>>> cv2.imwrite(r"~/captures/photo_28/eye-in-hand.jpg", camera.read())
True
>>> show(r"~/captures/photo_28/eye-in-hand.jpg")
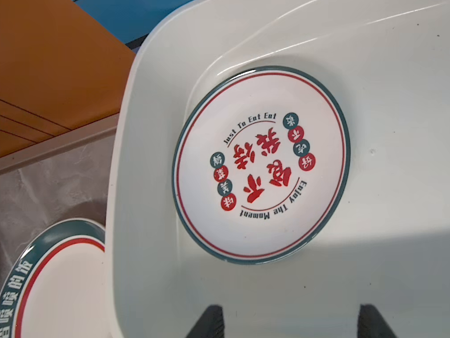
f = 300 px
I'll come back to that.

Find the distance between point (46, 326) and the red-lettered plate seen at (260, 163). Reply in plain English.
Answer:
Measured in 3D, the distance from point (46, 326) to the red-lettered plate seen at (260, 163) is 32.8 cm.
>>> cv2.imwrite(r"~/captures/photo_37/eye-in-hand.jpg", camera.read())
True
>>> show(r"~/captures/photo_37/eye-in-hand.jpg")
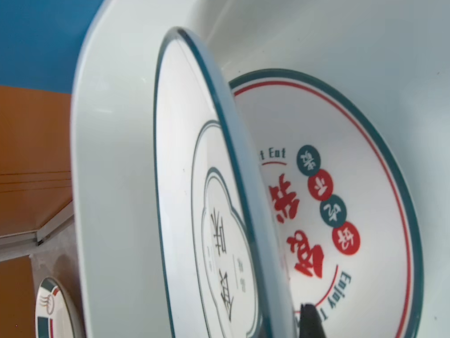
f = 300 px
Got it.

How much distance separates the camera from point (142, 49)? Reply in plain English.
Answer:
Point (142, 49) has a depth from the camera of 21.7 cm.
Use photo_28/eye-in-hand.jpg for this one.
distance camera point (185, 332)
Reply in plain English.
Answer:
Point (185, 332) sits 28.8 cm from the camera.
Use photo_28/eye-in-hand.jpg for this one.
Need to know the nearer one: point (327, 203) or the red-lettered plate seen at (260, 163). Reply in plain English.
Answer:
Depth-wise, of point (327, 203) and the red-lettered plate seen at (260, 163), the nearer is point (327, 203).
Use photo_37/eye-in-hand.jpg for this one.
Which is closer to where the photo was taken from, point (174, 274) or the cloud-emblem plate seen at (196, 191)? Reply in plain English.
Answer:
Of point (174, 274) and the cloud-emblem plate seen at (196, 191), the lower depth value goes to the cloud-emblem plate seen at (196, 191).
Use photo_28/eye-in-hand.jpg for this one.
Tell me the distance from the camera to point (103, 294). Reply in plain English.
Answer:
Point (103, 294) is at a depth of 39.8 cm.
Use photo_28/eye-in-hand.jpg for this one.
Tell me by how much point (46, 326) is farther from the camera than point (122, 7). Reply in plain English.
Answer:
Point (46, 326) is farther from the camera than point (122, 7) by 10.2 cm.
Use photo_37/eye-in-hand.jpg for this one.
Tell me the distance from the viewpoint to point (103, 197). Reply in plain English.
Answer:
The distance between the lens and point (103, 197) is 25.1 cm.
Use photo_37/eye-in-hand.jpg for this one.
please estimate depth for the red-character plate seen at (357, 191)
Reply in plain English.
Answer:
The camera's distance to the red-character plate seen at (357, 191) comes out to 15.7 cm.
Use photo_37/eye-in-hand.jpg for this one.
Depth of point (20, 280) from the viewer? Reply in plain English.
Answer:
Relative to the camera, point (20, 280) sits at a depth of 76.5 cm.
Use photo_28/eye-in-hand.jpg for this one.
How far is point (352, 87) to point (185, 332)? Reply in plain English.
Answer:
As the crow flies, point (352, 87) to point (185, 332) is 27.2 cm.
